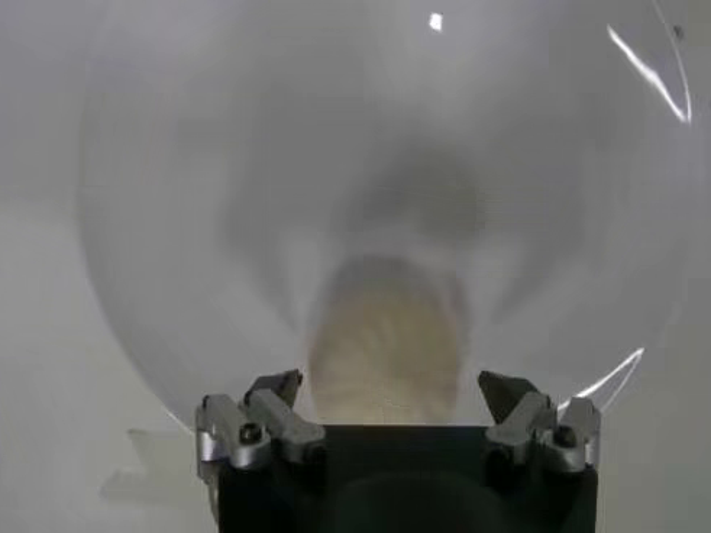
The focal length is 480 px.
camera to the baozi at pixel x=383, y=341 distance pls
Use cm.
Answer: Depth: 25.4 cm.
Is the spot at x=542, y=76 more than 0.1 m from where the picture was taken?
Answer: Yes
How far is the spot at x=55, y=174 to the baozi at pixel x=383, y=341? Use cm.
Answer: It comes to 18.9 cm.
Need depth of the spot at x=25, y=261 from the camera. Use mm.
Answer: About 247 mm.
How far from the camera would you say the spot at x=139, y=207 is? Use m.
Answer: Its depth is about 0.239 m.
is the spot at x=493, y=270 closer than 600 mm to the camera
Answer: Yes
